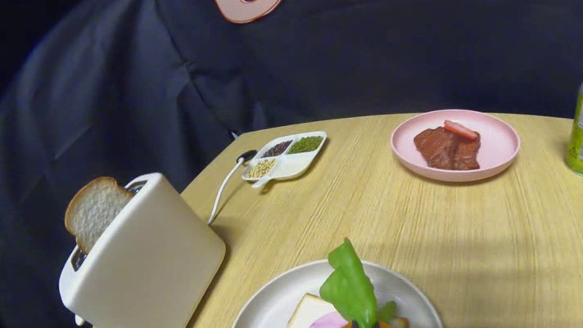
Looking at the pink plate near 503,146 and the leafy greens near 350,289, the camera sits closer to the leafy greens.
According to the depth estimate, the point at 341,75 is seventy-one centimetres from the camera.
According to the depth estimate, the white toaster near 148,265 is twenty-six centimetres from the camera.
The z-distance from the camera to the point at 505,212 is twenty-four centimetres.
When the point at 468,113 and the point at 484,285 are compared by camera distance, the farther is the point at 468,113.
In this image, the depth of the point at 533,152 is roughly thirty centimetres.
